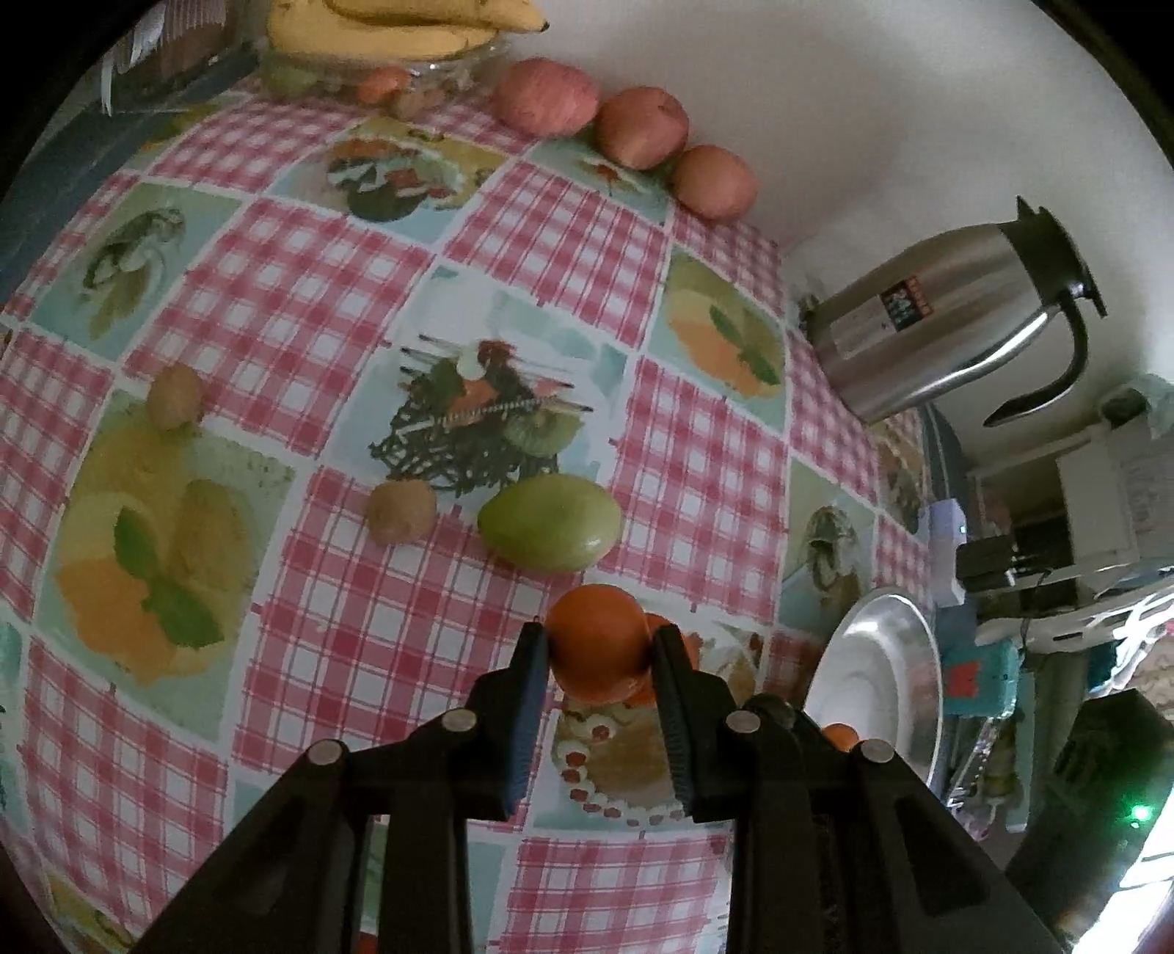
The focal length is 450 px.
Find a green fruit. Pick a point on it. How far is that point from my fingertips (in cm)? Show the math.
Where the fingertips would meet: pixel (593, 634), depth ≈ 13.1 cm
Green fruit: pixel (548, 521), depth ≈ 15.5 cm
Ahead = object depth - fingertip depth = 15.5 - 13.1 = 2.4 cm
Right of the fingertips ≈ -1.6 cm
Down from the fingertips ≈ -3.3 cm
Total distance = √(ahead² + right² + down²) = √(2.4² + (-1.6)² + (-3.3)²) = 4.4 cm
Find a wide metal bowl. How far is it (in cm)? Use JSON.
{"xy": [878, 677], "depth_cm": 28.2}
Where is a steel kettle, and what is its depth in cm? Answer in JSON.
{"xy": [882, 323], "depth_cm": 27.5}
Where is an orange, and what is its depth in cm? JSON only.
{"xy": [596, 627], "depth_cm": 11.7}
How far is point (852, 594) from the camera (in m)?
0.28
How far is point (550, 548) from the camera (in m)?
0.16
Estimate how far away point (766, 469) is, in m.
0.26
